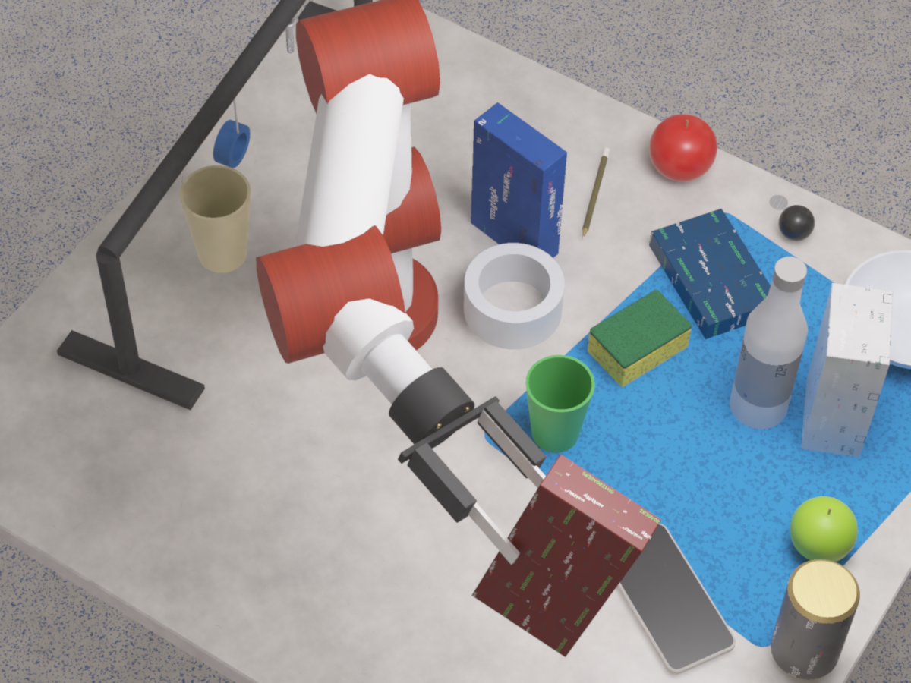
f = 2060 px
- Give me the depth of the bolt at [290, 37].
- 7.2 ft.
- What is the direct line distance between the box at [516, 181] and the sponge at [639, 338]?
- 0.7 ft.
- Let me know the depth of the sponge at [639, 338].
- 7.0 ft.
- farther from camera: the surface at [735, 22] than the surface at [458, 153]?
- Yes.
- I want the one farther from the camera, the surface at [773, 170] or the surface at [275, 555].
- The surface at [773, 170].
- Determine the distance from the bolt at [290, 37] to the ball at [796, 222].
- 1.9 ft.
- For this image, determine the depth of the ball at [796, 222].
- 7.3 ft.
